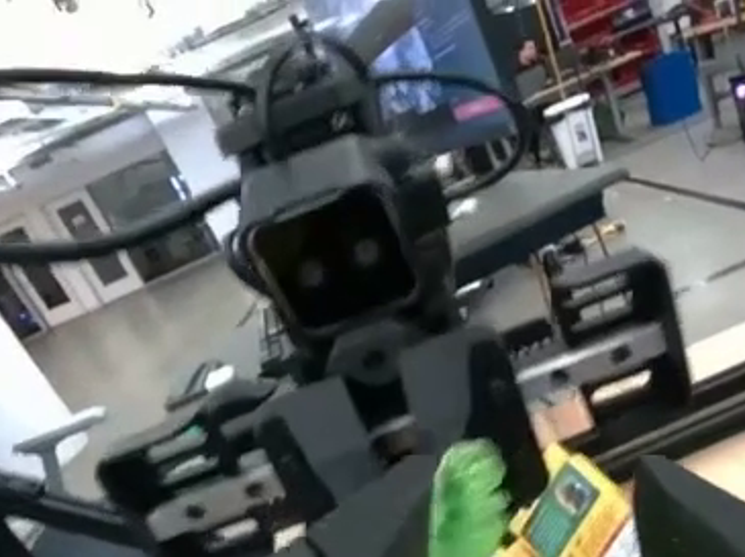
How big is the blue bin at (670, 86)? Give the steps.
Actual span ≈ 52.0 cm
Edge pixels: (664, 54), (677, 120)
Span in pixels = sqrt((677 - 664)^2 + (120 - 54)^2) = 67 px
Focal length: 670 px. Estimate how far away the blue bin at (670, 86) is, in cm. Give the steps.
Depth = focal length * actual span / span in pixels = 670 * 52.0 / 67 = 520.0 cm
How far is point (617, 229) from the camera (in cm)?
423.7
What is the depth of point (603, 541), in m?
0.402
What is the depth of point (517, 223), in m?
0.975
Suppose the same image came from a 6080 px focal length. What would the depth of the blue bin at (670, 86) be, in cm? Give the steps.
Depth = focal length * actual span / span in pixels = 6080 * 52.0 / 67 = 4718.8 cm
